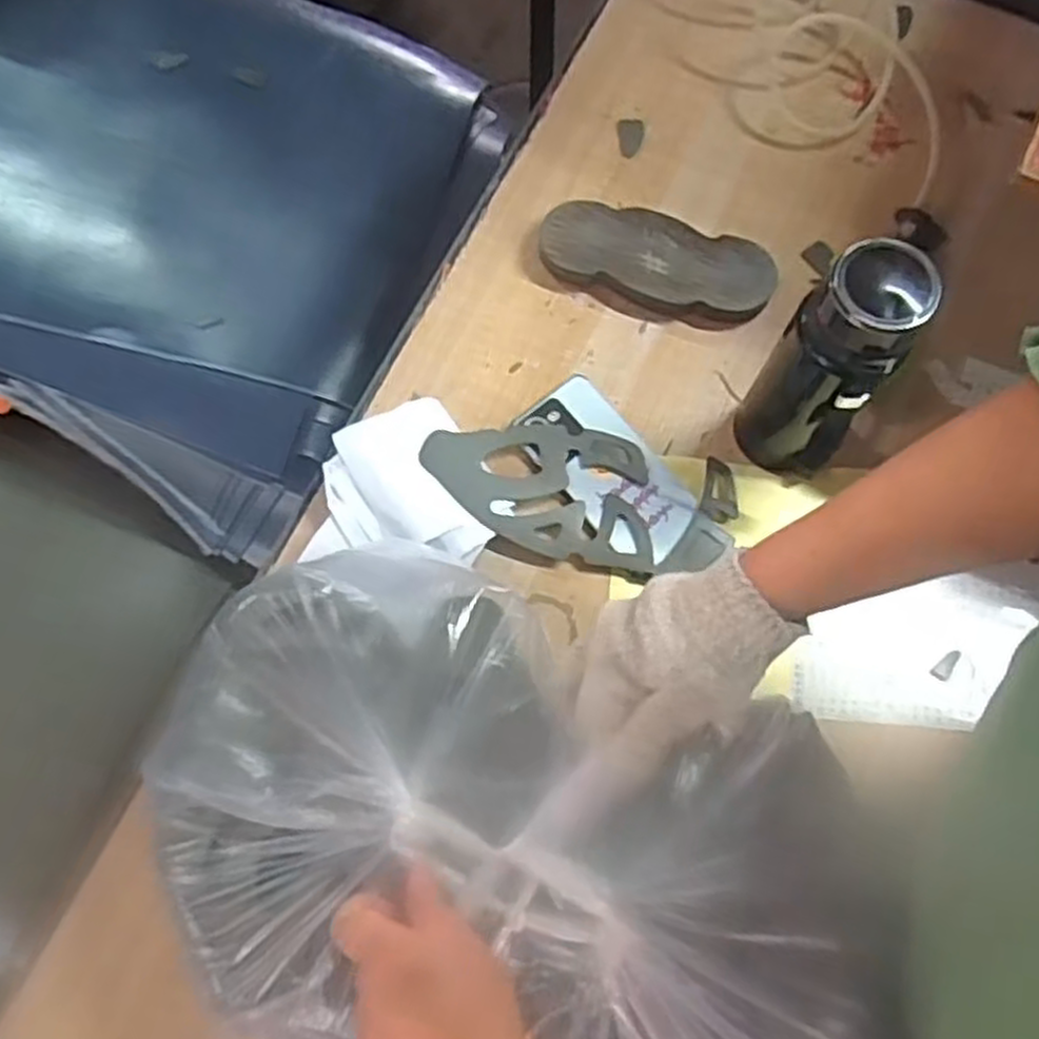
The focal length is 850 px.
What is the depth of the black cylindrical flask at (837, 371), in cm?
59.1
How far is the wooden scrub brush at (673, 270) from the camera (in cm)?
71.9
